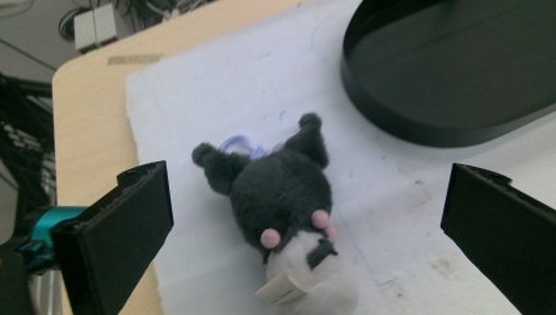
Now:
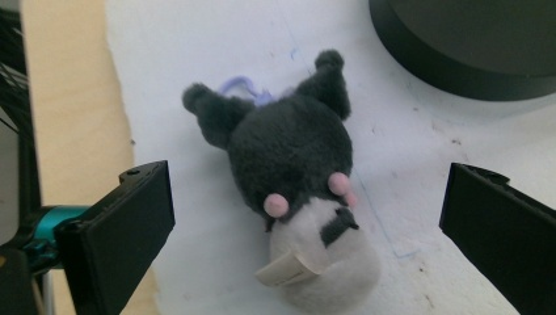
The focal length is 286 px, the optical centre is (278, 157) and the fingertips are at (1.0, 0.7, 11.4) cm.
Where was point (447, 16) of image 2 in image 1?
[400, 84]
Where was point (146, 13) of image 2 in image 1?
[159, 86]
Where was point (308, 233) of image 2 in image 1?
[297, 259]
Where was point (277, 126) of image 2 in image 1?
[269, 175]
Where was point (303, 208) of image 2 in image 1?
[292, 239]
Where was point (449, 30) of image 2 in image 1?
[402, 95]
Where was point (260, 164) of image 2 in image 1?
[256, 206]
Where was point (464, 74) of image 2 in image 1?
[420, 128]
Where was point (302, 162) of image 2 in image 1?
[290, 202]
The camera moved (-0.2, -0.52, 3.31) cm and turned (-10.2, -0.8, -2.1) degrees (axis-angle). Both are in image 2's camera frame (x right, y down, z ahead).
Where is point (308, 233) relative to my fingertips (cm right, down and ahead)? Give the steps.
In image 1: (297, 259)
Lens distortion: small
Without the rotation = (297, 259) rotated by (10.2, 0.8, 2.1) degrees = (297, 205)
Shift in y = 205 − 233 = -28 px
Pixels from centre = 205 − 157 = 48 px
Depth = (focal length × move down − pixels from centre × move ahead) / shift = (286 × (-0.52) − 48 × 3.31) / (-28) = (-148.72 − 158.88) / (-28) = -307.6 / (-28) = 11.0 cm
Right of the camera = (x − centre x) × depth / focal length = (308 − 278) × 11.0 / 286 = 1.2 cm
Down from the camera = (y − centre y) × depth / focal length = (233 − 157) × 11.0 / 286 = 2.9 cm
From the fingertips = (right, down, depth) − fingertips = (1.2, 2.9, 11.0) − (1.0, 0.7, 11.4) = (0.2, 2.2, -0.4) cm
Would the fingertips close on that exact spot? no
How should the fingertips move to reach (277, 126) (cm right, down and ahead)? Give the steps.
In image 1: (269, 175)
Lens distortion: small
Without the rotation = (269, 175) rotated by (10.2, 0.8, 2.1) degrees = (273, 124)
Shift in x = 273 − 277 = -4 px, too small to triangulate
Depth ≈ 12.9 cm
Right of the camera = (x − centre x) × depth / focal length = (277 − 278) × 12.9 / 286 = 0.0 cm
Down from the camera = (y − centre y) × depth / focal length = (126 − 157) × 12.9 / 286 = -1.4 cm
From the fingertips = (right, down, depth) − fingertips = (0.0, -1.4, 12.9) − (1.0, 0.7, 11.4) = (-1.0, -2.1, 1.5) cm
Would the fingertips close on that exact spot? no
